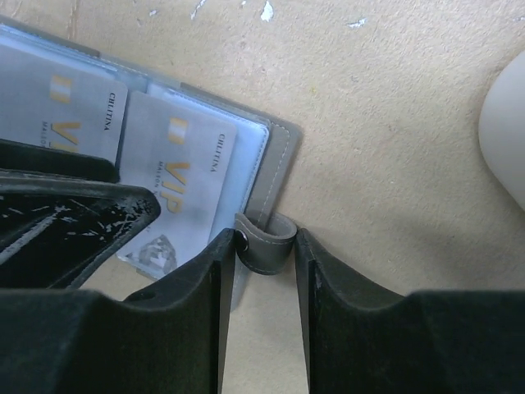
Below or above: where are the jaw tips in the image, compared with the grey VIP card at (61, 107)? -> below
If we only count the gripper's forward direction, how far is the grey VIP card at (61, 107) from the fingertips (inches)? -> 2.0 inches
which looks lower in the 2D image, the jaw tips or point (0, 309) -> point (0, 309)
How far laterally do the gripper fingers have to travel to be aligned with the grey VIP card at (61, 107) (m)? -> 0.099 meters to the left
